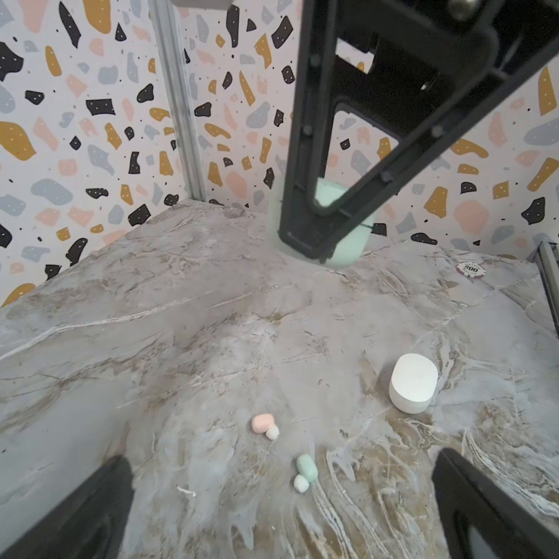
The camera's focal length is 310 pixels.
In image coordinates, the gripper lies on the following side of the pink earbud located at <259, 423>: right.
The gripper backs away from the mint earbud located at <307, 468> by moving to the left.
